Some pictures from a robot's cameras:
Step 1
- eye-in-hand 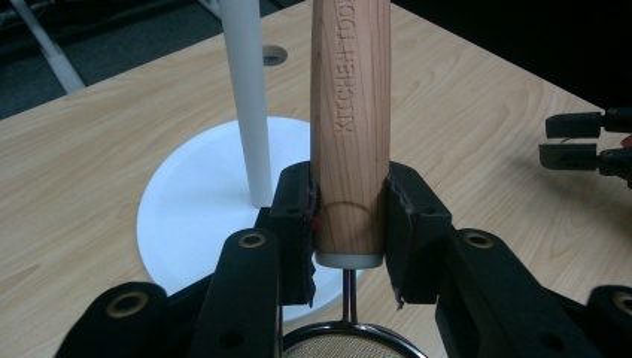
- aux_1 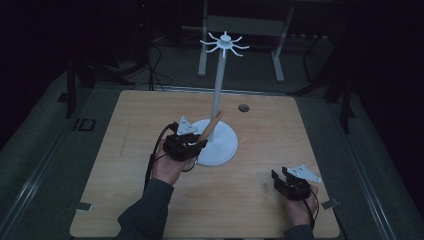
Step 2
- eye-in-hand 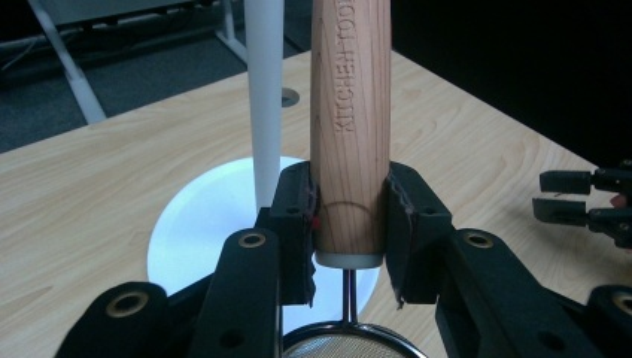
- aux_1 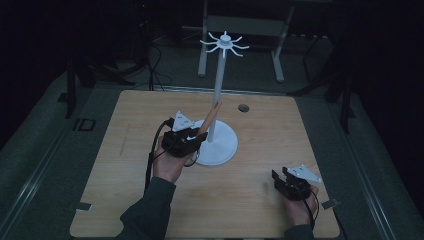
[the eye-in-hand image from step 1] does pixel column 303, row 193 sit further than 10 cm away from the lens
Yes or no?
no
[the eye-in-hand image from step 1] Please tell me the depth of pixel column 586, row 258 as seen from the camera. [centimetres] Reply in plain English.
As far as I can tell, pixel column 586, row 258 is 28.0 cm from the camera.
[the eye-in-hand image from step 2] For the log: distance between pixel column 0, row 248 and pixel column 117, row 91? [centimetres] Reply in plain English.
Straight-line distance, pixel column 0, row 248 to pixel column 117, row 91: 127.2 cm.
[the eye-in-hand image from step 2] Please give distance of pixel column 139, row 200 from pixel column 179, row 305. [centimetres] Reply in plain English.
The segment joining pixel column 139, row 200 and pixel column 179, row 305 has a length of 30.0 cm.
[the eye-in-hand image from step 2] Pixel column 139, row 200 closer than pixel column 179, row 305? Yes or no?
no
